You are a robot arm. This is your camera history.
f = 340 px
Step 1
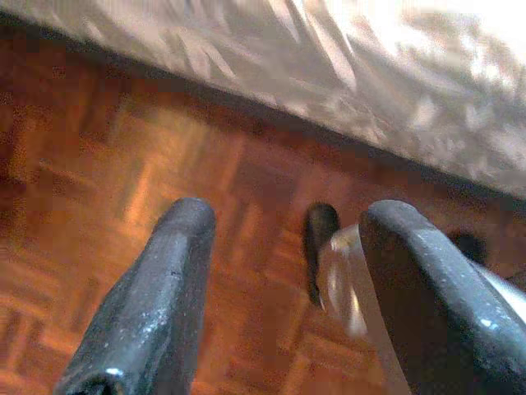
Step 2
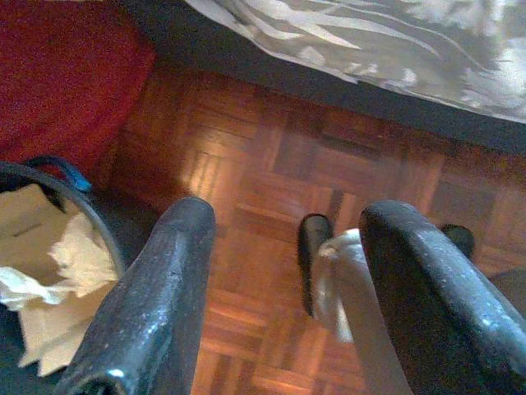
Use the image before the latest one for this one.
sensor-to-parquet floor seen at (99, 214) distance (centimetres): 64.9
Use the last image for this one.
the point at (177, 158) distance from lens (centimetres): 64.6
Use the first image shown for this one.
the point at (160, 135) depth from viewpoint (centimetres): 64.6
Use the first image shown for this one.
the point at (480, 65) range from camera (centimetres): 27.6
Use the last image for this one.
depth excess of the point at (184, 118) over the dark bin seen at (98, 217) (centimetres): 29.1
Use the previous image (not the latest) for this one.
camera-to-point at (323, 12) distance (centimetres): 27.7
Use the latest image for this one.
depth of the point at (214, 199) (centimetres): 64.6
